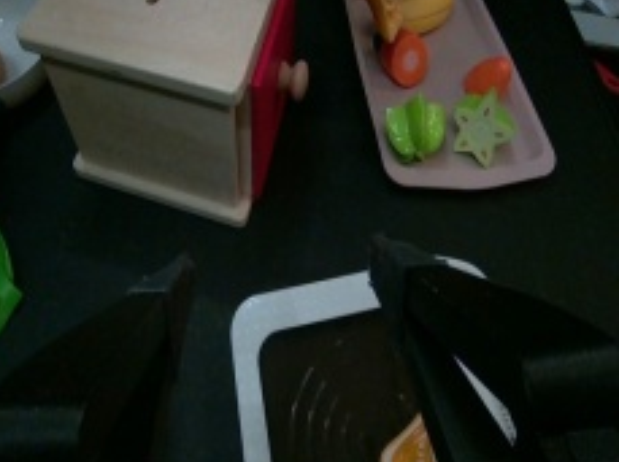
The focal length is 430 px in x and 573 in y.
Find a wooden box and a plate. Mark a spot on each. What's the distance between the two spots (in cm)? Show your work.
Wooden box: pixel (171, 39), depth ≈ 26.9 cm
Plate: pixel (266, 403), depth ≈ 27.9 cm
Offset in the image plane ≈ 18.8 cm
Depth offset = 27.9 − 26.9 = 1.0 cm
Straight-line distance = √(offset in the image plane² + depth offset²) = √(18.8² + 1.0²) = 18.8 cm
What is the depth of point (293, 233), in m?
0.344
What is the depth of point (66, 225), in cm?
34.3
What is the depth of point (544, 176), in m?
0.374
